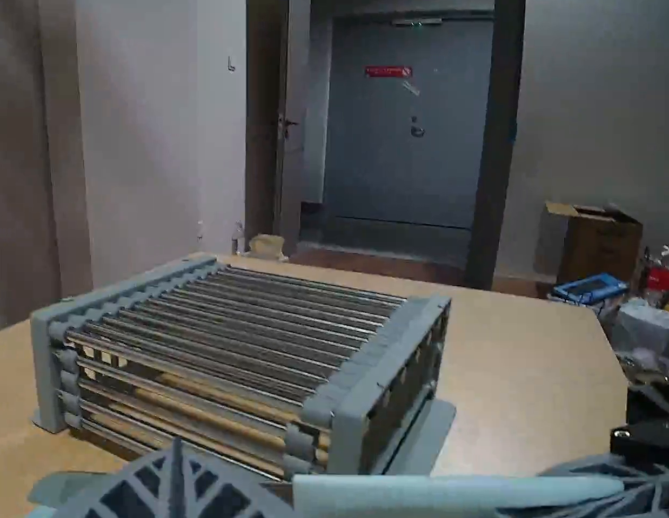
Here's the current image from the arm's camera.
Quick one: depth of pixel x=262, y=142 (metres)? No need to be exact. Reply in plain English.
The camera is 3.9 m from pixel x=262, y=142.
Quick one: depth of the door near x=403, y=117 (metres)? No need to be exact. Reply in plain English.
The camera is 5.7 m from the door near x=403, y=117.
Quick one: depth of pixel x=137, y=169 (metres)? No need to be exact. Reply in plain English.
The camera is 2.2 m from pixel x=137, y=169.
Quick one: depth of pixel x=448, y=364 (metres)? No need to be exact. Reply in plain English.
The camera is 0.5 m from pixel x=448, y=364.
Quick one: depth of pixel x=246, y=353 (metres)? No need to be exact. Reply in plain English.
The camera is 0.3 m from pixel x=246, y=353.
